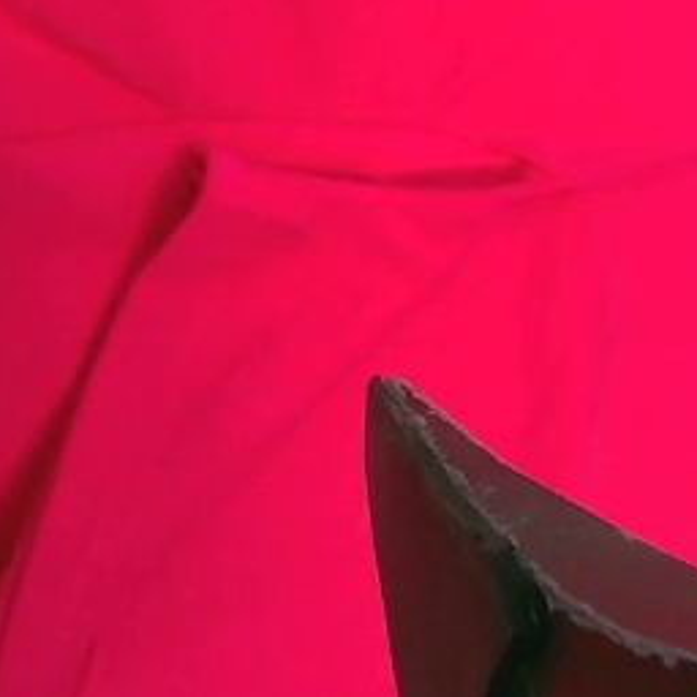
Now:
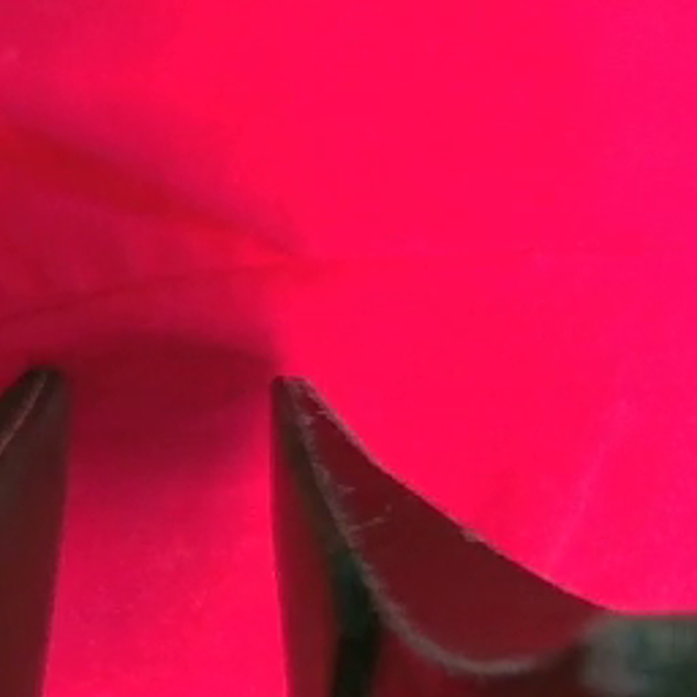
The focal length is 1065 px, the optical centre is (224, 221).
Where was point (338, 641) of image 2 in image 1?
on the gripper
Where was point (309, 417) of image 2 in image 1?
on the gripper
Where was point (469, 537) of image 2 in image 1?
on the gripper
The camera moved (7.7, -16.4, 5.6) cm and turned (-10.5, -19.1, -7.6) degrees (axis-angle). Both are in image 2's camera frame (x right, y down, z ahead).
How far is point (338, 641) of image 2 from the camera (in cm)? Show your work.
In image 1: it moves with the camera, so can't triangulate
Depth by eye ≈ 8.1 cm
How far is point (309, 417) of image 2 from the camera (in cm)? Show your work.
In image 1: it moves with the camera, so can't triangulate
Depth by eye ≈ 12.2 cm
